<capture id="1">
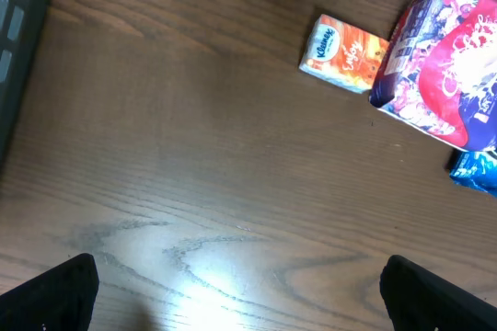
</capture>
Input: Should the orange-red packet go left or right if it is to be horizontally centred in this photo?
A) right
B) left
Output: B
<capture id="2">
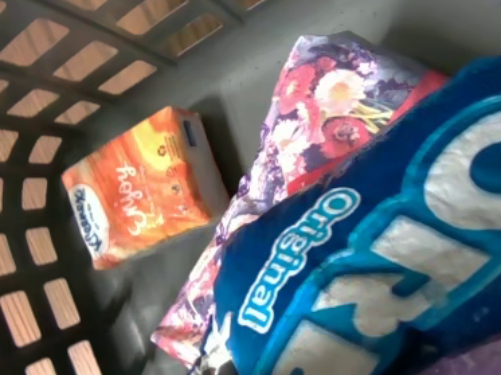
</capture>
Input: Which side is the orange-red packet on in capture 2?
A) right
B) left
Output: B
